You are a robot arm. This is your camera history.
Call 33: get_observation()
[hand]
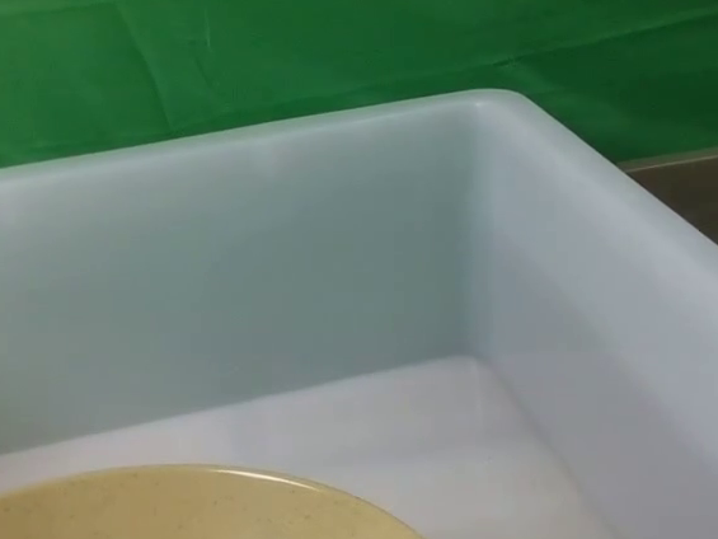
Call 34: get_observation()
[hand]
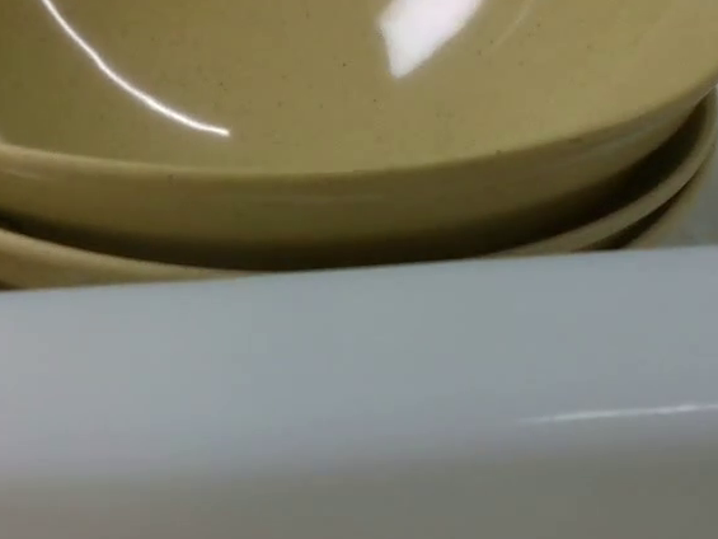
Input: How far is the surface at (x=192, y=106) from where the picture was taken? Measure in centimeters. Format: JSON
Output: {"value_cm": 37}
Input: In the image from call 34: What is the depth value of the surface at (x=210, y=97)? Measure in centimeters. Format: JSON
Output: {"value_cm": 37}
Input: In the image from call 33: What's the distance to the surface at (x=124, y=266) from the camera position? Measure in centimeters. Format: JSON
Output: {"value_cm": 59}
